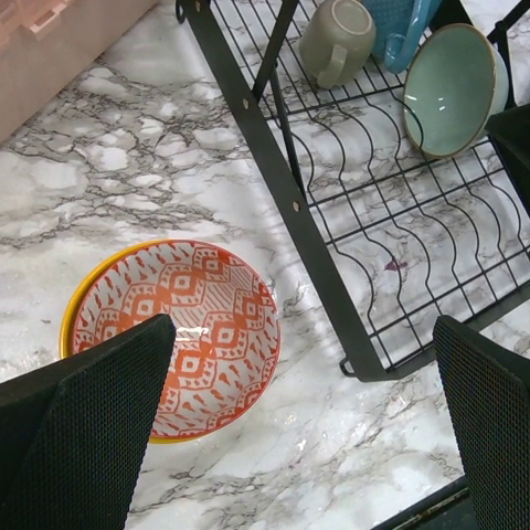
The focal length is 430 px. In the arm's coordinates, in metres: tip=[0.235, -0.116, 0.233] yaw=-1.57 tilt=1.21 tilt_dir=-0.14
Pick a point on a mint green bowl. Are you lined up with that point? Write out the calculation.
Mint green bowl: pixel (457, 74)
Where the gripper would land if lowered vertically: (231, 365)
Error right in the picture ≈ 0.189 m
Error up in the picture ≈ 0.271 m
Picture right, in the arm's axes = (cos(yaw), sin(yaw)) = (cos(-1.57), sin(-1.57)) = (0.001, -1.000)
Picture up, in the arm's axes = (-sin(yaw), cos(yaw)) = (1.000, 0.001)
Move = error right × picture right + error up × picture up = 0.189 × (0.001, -1.000) + 0.271 × (1.000, 0.001) = (0.271, -0.189) m
Goal = tip + move = (0.235, -0.116) + (0.271, -0.189) = (0.506, -0.305) m
Distance to move = √(0.271² + (-0.189)²) = 0.330 m
Lined up (within 0.02 m)? 0.330 ≥ 0.02, so no
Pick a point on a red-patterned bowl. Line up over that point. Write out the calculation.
Red-patterned bowl: pixel (220, 304)
Where the gripper would land if lowered vertically: (231, 365)
Error right in the picture ≈ -0.010 m
Error up in the picture ≈ 0.042 m
Picture right, in the arm's axes = (cos(yaw), sin(yaw)) = (cos(-1.57), sin(-1.57)) = (0.001, -1.000)
Picture up, in the arm's axes = (-sin(yaw), cos(yaw)) = (1.000, 0.001)
Move = error right × picture right + error up × picture up = -0.010 × (0.001, -1.000) + 0.042 × (1.000, 0.001) = (0.042, 0.010) m
Goal = tip + move = (0.235, -0.116) + (0.042, 0.010) = (0.277, -0.106) m
Distance to move = √(0.042² + 0.010²) = 0.043 m
Already lined up (within 0.02 m)? 0.043 ≥ 0.02, so no
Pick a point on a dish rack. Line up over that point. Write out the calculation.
Dish rack: pixel (405, 237)
Where the gripper would land if lowered vertically: (231, 365)
Error right in the picture ≈ 0.178 m
Error up in the picture ≈ 0.139 m
Picture right, in the arm's axes = (cos(yaw), sin(yaw)) = (cos(-1.57), sin(-1.57)) = (0.001, -1.000)
Picture up, in the arm's axes = (-sin(yaw), cos(yaw)) = (1.000, 0.001)
Move = error right × picture right + error up × picture up = 0.178 × (0.001, -1.000) + 0.139 × (1.000, 0.001) = (0.139, -0.178) m
Goal = tip + move = (0.235, -0.116) + (0.139, -0.178) = (0.374, -0.294) m
Distance to move = √(0.139² + (-0.178)²) = 0.226 m
Already lined up (within 0.02 m)? 0.226 ≥ 0.02, so no
